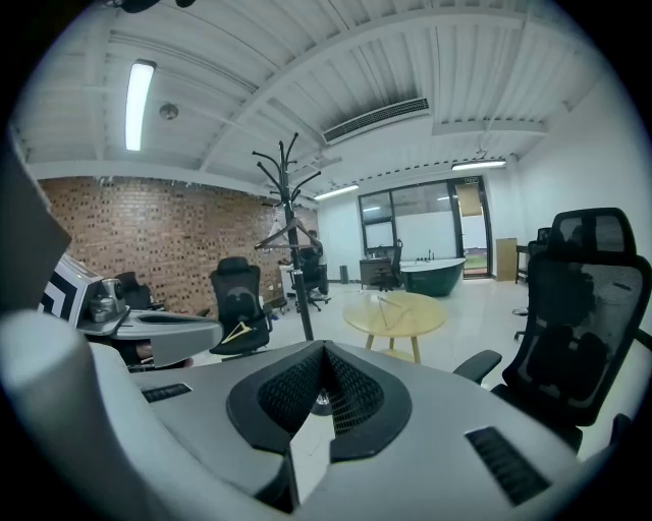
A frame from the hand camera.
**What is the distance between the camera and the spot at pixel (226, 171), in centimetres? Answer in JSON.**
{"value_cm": 349.1}

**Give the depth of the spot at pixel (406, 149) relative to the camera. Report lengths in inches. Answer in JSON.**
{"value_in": 135.4}

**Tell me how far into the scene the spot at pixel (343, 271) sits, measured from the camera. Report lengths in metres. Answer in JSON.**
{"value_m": 6.532}

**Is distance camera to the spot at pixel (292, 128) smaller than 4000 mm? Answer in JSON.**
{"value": true}

